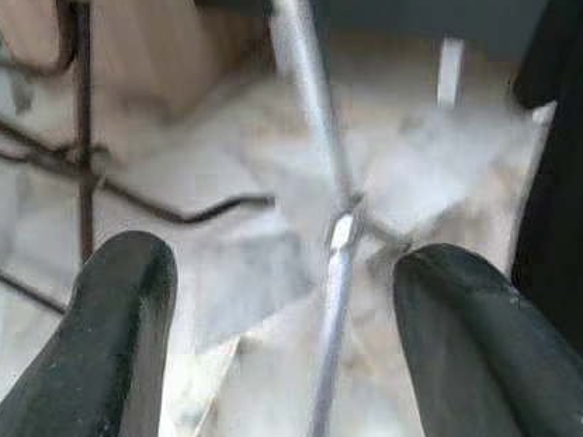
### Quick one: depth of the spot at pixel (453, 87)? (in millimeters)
1239mm

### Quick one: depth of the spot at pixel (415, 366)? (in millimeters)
103mm

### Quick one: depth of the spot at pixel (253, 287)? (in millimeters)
995mm

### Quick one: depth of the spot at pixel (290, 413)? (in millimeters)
838mm

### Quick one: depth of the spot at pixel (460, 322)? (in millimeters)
79mm

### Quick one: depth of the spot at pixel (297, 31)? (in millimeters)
531mm

